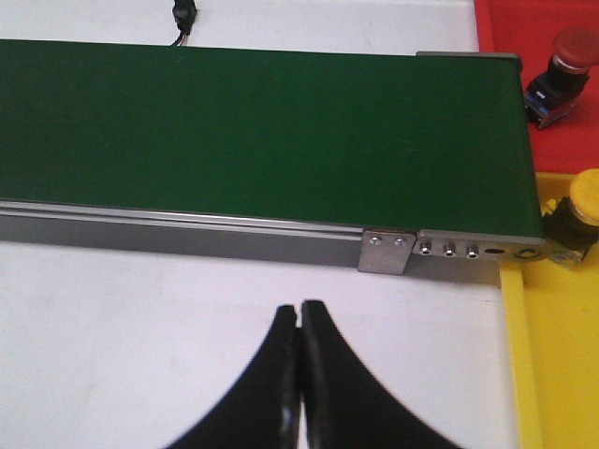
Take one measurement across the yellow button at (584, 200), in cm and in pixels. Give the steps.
Actual span ≈ 3.2 cm
Endpoints: (584, 171), (584, 221)
Span in pixels = 221 - 171 = 50 px
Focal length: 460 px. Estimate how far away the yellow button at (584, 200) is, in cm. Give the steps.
Depth = focal length * actual span / span in pixels = 460 * 3.2 / 50 = 29.4 cm
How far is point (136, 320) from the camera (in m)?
0.341
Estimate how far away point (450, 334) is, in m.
0.324
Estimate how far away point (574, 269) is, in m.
0.341
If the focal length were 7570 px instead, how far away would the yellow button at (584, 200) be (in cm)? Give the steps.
Depth = focal length * actual span / span in pixels = 7570 * 3.2 / 50 = 484.5 cm
